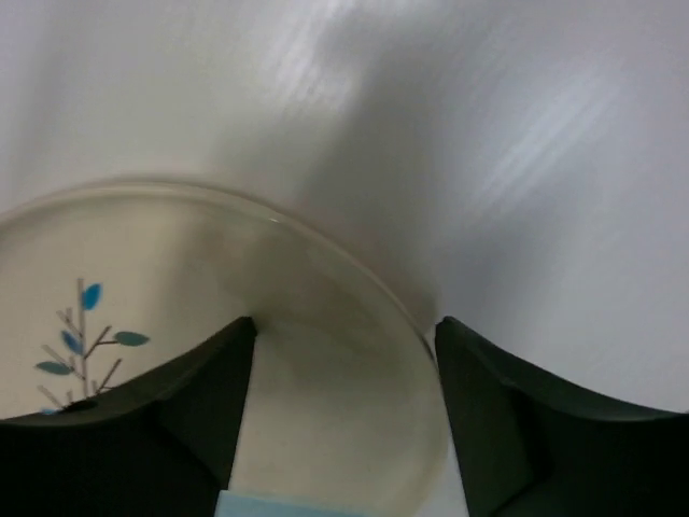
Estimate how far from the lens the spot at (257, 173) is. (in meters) 0.134 meters
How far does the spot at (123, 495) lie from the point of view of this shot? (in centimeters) 6.4 centimeters
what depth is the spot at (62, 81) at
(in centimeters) 12.4 centimeters
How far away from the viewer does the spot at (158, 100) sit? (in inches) 4.9 inches
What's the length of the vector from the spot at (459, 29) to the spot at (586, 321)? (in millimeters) 108 millimeters
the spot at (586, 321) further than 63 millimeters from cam yes
